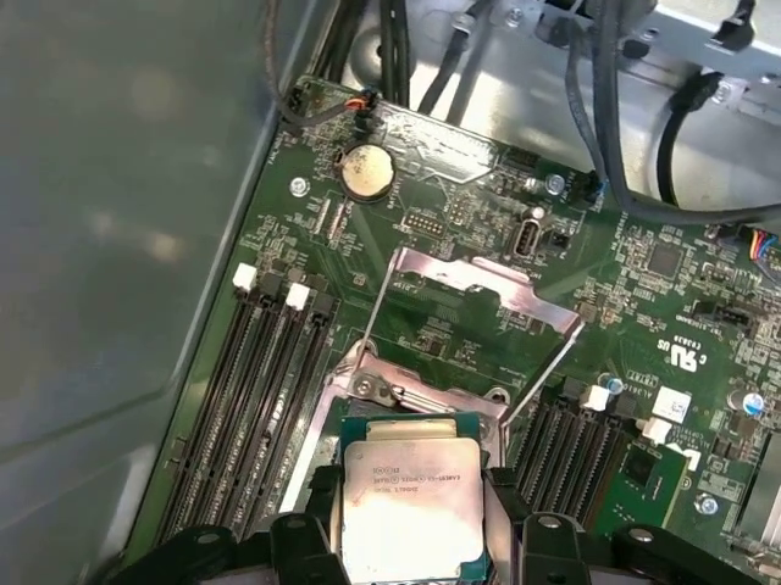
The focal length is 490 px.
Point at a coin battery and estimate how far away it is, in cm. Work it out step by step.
Pixel: (365, 173)
Endpoints: (363, 145), (371, 196)
Apparent size = sqrt((371 - 363)^2 + (196 - 145)^2) = 52 px
Physical size: about 2.1 cm
Depth = focal length * physical size / apparent size = 490 * 2.1 / 52 = 19.8 cm
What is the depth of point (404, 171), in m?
0.194
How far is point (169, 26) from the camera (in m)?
0.109
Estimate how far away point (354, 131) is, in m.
0.194
